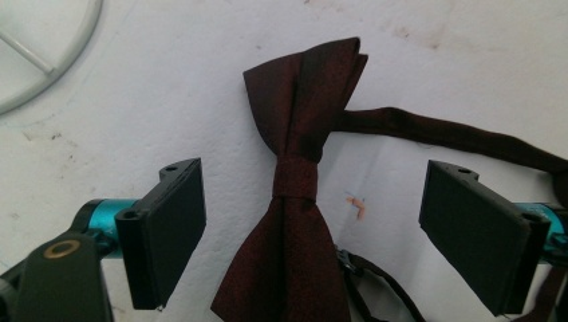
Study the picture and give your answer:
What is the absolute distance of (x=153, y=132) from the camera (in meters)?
0.144

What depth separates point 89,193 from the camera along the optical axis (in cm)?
13.8

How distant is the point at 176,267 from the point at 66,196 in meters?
0.096

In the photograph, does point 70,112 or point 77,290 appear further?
point 70,112

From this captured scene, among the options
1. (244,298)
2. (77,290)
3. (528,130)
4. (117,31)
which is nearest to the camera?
(77,290)

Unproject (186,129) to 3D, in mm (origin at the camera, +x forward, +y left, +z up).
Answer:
(143, 48, 16)

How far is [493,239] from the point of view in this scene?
0.225ft

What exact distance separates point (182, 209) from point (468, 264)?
0.080 m

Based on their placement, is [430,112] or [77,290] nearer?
[77,290]

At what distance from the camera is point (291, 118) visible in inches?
4.71

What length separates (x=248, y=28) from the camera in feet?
0.507

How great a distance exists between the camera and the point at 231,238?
0.131 metres

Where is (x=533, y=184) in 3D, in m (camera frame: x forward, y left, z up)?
(0.131, -0.113, -0.011)

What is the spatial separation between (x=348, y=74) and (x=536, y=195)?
0.335 feet

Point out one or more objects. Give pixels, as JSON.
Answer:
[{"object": "dark maroon bow tie", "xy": [295, 201]}]

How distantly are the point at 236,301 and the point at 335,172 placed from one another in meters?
0.069

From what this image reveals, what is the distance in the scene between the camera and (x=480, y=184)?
78 mm

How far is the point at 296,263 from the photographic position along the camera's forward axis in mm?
103
